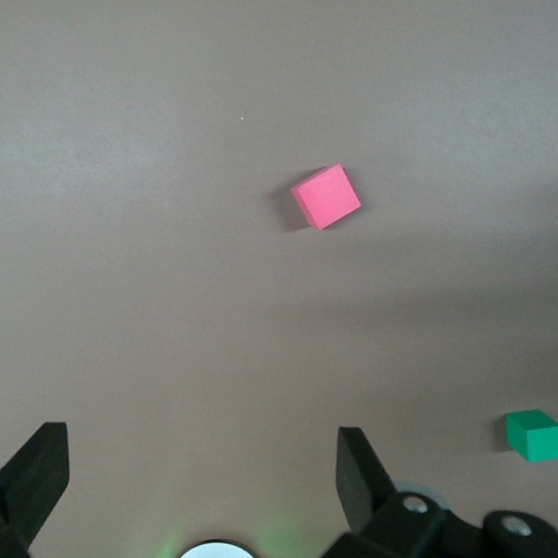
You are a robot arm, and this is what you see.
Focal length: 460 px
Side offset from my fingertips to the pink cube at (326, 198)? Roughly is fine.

13 cm to the right.

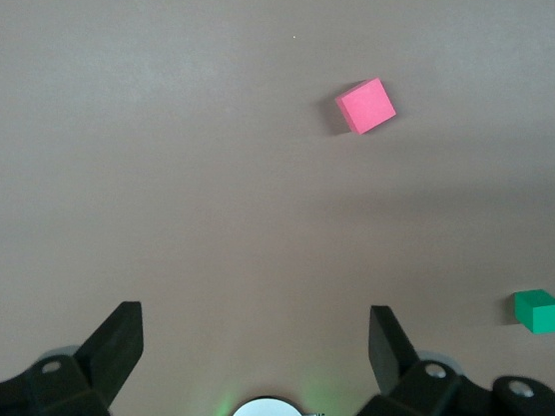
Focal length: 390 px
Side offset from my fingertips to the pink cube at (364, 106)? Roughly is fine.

13 cm to the right.

